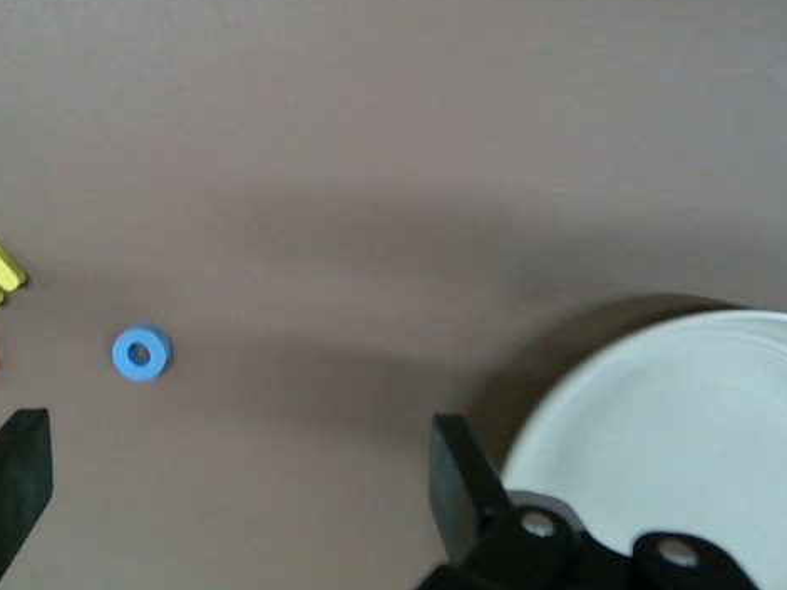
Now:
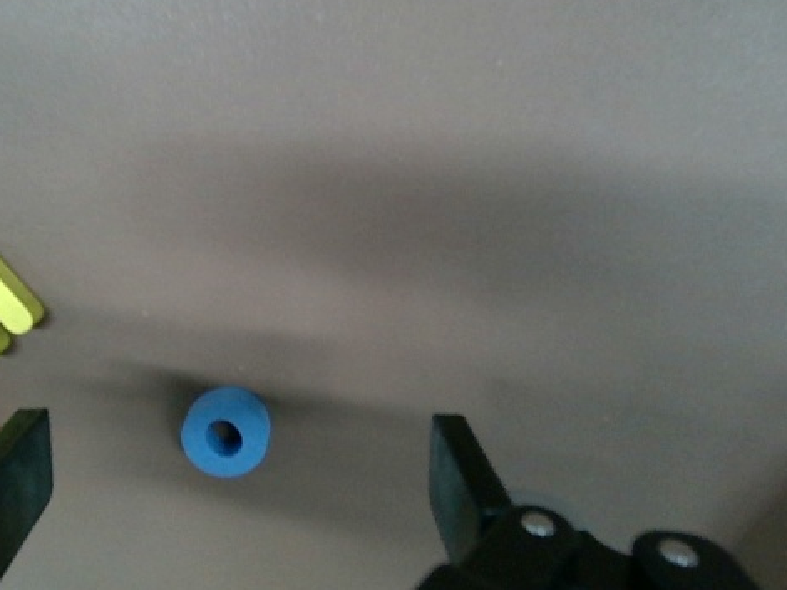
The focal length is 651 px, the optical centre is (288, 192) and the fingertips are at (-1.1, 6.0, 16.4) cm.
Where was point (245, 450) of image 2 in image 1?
[152, 363]
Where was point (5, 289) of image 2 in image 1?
[2, 262]
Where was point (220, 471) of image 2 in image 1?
[134, 376]
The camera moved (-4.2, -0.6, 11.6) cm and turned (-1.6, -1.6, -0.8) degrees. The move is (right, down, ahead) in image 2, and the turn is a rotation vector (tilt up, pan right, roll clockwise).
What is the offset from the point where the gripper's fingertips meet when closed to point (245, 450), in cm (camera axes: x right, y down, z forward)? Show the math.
In image 1: (152, 363)
Lens distortion: small
Without the rotation = (152, 363) rotated by (1.6, 1.6, 0.8) degrees = (170, 341)
Shift in y = 341 − 450 = -109 px
Pixels from centre = 341 − 192 = 149 px
Depth = (focal length × move down − pixels from centre × move ahead) / shift = (651 × (-0.6) − 149 × 11.6) / (-109) = (-390.6 − 1728.4) / (-109) = -2119 / (-109) = 19.4 cm
Right of the camera = (x − centre x) × depth / focal length = (245 − 288) × 19.4 / 651 = -1.3 cm
Down from the camera = (y − centre y) × depth / focal length = (450 − 192) × 19.4 / 651 = 7.7 cm
Offset = (right, down, depth) − fingertips = (-1.3, 7.7, 19.4) − (-1.1, 6.0, 16.4) = (-0.2, 1.7, 3.0) cm
Would the fingertips close on that exact spot? no
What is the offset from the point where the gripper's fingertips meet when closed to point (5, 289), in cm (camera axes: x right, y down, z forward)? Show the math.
In image 1: (2, 262)
Lens distortion: small
Without the rotation = (2, 262) rotated by (1.6, 1.6, 0.8) degrees = (23, 239)
Shift in y = 239 − 289 = -50 px
Pixels from centre = 239 − 192 = 47 px
Depth = (focal length × move down − pixels from centre × move ahead) / shift = (651 × (-0.6) − 47 × 11.6) / (-50) = (-390.6 − 545.2) / (-50) = -935.8 / (-50) = 18.7 cm
Right of the camera = (x − centre x) × depth / focal length = (5 − 288) × 18.7 / 651 = -8.1 cm
Down from the camera = (y − centre y) × depth / focal length = (289 − 192) × 18.7 / 651 = 2.8 cm
Offset = (right, down, depth) − fingertips = (-8.1, 2.8, 18.7) − (-1.1, 6.0, 16.4) = (-7.0, -3.2, 2.3) cm
Would the fingertips close on that exact spot? no
